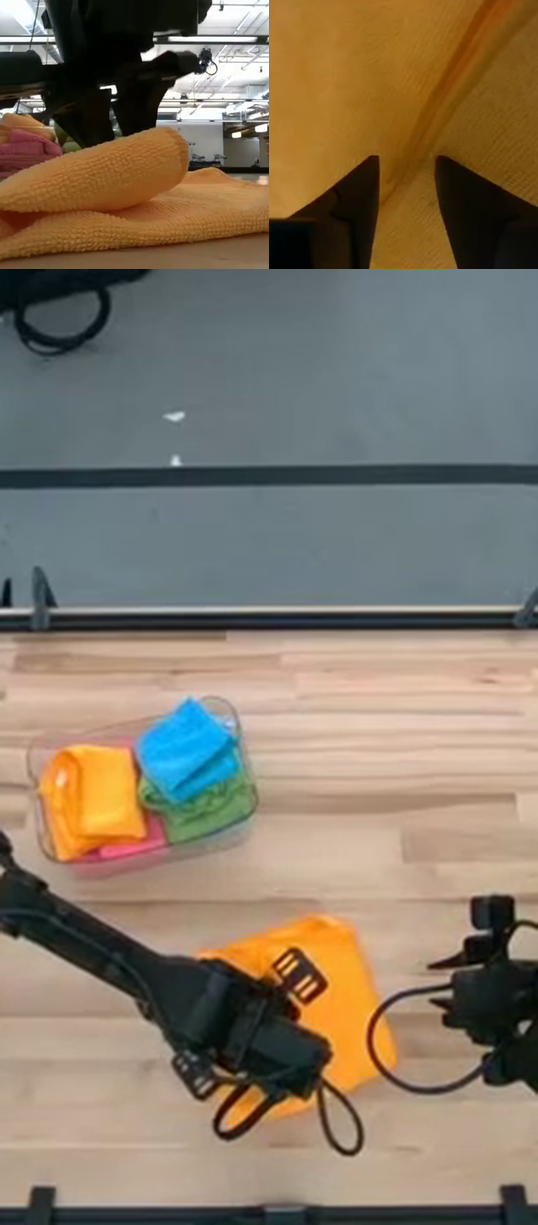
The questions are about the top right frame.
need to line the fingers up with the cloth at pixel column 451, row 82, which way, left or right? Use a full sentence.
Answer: From the hand's current position, the cloth at pixel column 451, row 82 is to the right.
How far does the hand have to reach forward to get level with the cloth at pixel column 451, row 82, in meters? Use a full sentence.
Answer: Only counting the approach direction, the cloth at pixel column 451, row 82 is forward of the fingertip plane by 0.013 meters.
